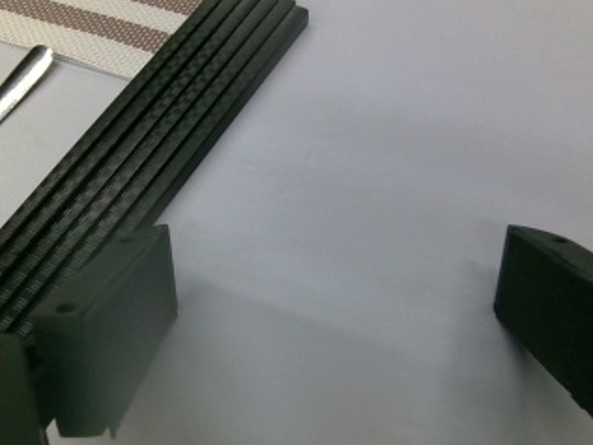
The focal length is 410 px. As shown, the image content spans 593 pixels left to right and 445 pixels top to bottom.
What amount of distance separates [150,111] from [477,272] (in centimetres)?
10.6

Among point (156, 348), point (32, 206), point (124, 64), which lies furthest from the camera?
point (124, 64)

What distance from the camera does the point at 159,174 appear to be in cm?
11.6

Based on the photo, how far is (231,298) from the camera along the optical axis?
104 millimetres

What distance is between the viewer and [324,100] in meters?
0.134

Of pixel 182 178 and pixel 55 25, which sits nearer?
pixel 182 178

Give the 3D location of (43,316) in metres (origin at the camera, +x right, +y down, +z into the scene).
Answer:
(-0.036, 0.013, 0.058)

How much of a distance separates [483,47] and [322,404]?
13.3 centimetres

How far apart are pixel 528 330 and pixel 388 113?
0.079 metres

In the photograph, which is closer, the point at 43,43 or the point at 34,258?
the point at 34,258

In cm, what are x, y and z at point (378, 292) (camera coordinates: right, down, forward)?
(2.1, 1.8, 10.4)

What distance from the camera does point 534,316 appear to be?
0.255ft

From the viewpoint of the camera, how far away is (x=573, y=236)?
4.39 inches

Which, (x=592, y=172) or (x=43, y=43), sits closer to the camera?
(x=592, y=172)

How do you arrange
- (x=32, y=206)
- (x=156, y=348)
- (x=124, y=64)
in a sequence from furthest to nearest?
1. (x=124, y=64)
2. (x=32, y=206)
3. (x=156, y=348)

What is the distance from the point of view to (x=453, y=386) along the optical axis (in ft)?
0.309

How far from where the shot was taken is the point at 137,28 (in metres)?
0.150

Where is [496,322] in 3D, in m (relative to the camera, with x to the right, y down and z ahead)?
(0.050, 0.025, 0.101)

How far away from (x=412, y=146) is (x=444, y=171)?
1.2cm

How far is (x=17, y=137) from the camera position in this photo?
127 millimetres

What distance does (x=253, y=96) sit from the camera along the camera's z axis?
0.135m

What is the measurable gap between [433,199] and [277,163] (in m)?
0.047
